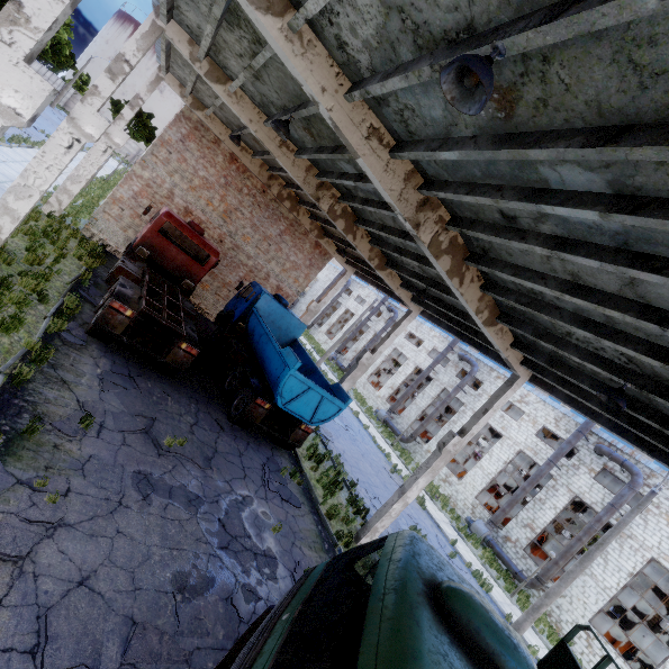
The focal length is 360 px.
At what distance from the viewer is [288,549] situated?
8955mm

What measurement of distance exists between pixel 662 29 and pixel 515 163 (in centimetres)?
241

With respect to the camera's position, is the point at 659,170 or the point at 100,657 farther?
the point at 100,657

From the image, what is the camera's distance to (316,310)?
22.5 meters

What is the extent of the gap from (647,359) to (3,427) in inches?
427

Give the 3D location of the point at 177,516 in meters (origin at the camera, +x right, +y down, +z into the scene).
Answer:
(-3.17, 3.66, 7.18)

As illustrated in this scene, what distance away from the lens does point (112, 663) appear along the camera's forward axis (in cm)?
449

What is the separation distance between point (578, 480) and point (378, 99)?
27.6 meters

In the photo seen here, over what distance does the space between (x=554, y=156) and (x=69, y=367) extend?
33.3 ft

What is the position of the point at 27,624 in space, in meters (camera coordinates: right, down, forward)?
(-3.63, 3.43, 4.20)

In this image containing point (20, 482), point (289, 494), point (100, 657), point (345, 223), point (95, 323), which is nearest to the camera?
point (100, 657)

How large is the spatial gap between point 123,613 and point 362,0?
8696 mm

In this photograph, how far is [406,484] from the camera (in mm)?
11801

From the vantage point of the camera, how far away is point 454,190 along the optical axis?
255 inches

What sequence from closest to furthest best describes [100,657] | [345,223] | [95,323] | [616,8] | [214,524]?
[616,8]
[100,657]
[214,524]
[95,323]
[345,223]

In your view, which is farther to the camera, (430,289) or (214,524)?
(430,289)

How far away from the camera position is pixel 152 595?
555 cm

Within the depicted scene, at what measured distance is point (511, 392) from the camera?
11674mm

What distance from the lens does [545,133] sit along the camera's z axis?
13.6 ft

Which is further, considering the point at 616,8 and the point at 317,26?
the point at 317,26

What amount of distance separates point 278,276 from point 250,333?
22.2 ft

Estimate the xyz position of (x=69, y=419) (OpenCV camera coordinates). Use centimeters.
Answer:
(-527, 170, 708)

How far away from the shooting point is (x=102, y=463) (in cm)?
690
